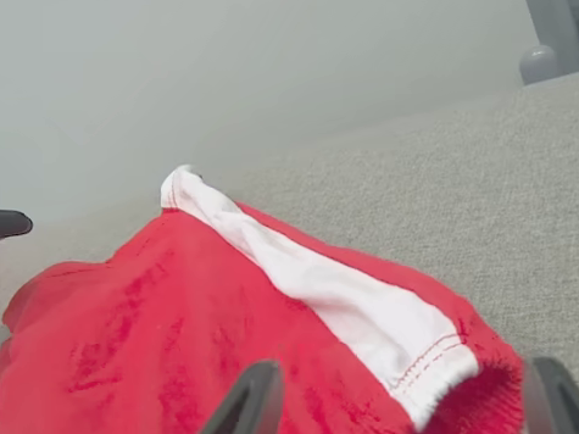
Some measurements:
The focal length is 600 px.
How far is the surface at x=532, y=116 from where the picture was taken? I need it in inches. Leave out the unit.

11.7

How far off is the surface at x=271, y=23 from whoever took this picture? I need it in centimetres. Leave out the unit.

68.5

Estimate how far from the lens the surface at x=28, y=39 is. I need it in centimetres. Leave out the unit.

82.9

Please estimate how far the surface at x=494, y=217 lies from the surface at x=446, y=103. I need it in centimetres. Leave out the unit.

44.8

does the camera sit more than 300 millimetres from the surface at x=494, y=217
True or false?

false

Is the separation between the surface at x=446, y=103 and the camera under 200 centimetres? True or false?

true

